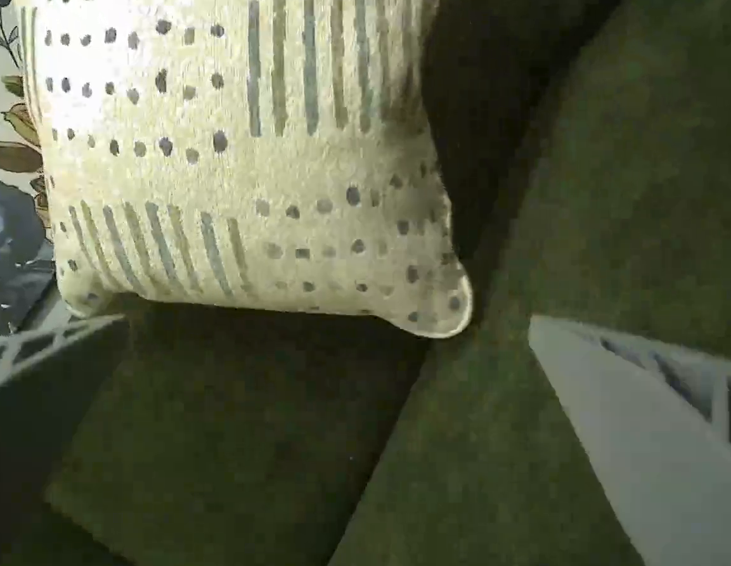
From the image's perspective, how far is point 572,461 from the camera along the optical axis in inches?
16.08

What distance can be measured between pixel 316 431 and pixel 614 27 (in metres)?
0.59

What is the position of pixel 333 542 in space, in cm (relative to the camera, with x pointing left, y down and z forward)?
(3.4, 30.0, 74.2)

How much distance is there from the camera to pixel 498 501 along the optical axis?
0.46 m

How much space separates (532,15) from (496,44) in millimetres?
126

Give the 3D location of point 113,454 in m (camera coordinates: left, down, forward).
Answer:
(0.296, 0.211, 0.740)

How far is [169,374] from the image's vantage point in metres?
0.75

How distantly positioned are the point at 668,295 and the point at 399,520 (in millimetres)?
340

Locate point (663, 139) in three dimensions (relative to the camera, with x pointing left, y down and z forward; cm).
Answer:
(-23.6, -10.7, 47.3)

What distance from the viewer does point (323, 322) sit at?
778 millimetres

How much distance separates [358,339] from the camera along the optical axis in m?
0.78

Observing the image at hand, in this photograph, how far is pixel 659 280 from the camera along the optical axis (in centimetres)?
41.0

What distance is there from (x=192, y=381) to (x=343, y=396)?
7.15 inches

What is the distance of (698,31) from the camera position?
0.49 metres

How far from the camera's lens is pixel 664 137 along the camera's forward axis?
470mm

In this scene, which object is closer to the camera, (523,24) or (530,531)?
(530,531)

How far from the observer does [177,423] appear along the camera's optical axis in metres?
0.74

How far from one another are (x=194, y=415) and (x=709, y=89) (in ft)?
2.06

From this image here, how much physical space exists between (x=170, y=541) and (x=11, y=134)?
0.81m
